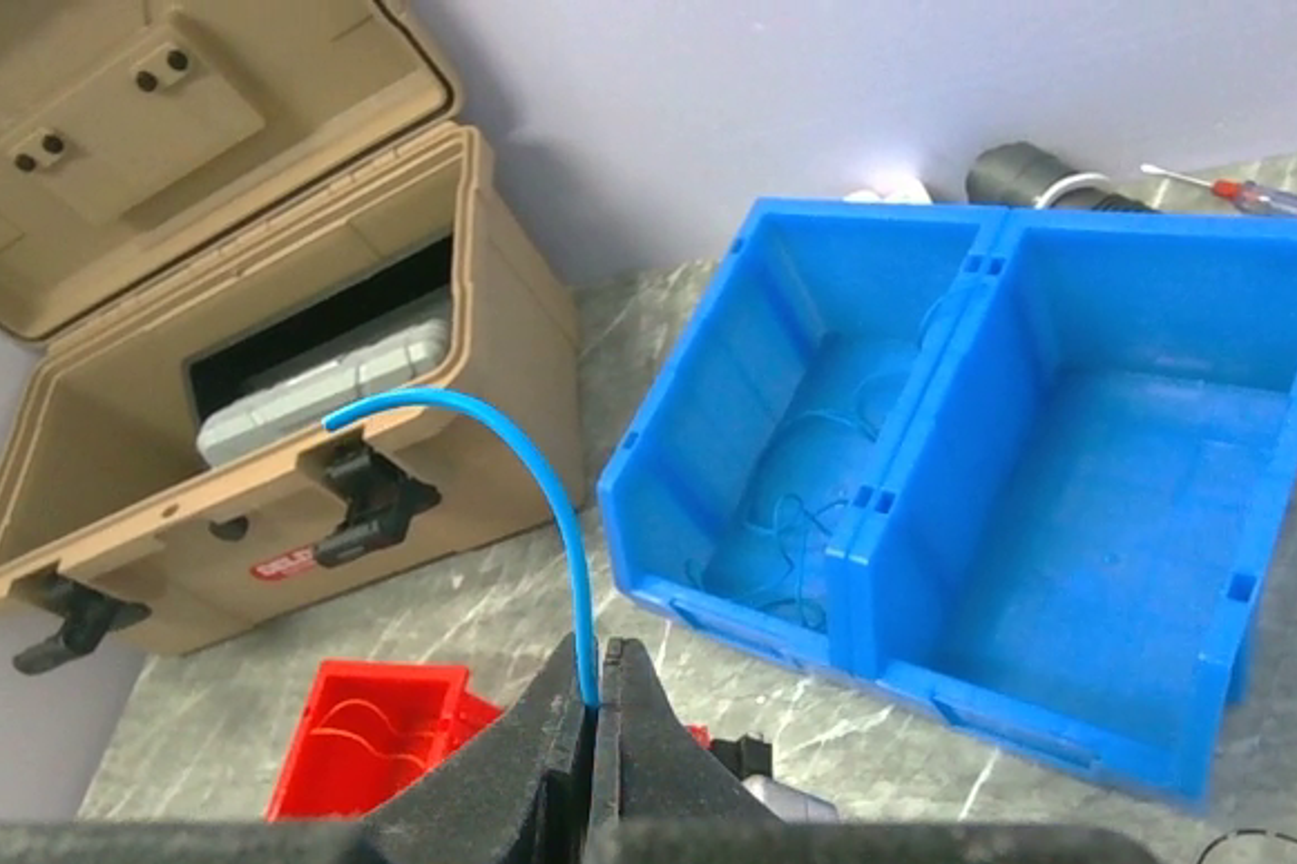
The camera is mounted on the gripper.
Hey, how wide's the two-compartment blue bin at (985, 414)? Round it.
Edge to edge, the two-compartment blue bin at (985, 414) spans 0.30 m.
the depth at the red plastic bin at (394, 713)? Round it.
The camera sees the red plastic bin at (394, 713) at a depth of 0.61 m.
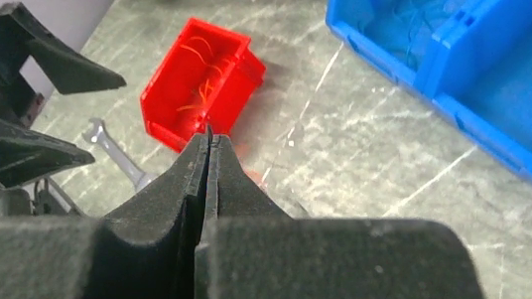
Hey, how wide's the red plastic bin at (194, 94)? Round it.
Edge to edge, the red plastic bin at (194, 94) spans 0.13 m.
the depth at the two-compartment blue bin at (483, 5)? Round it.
The camera sees the two-compartment blue bin at (483, 5) at a depth of 0.39 m.
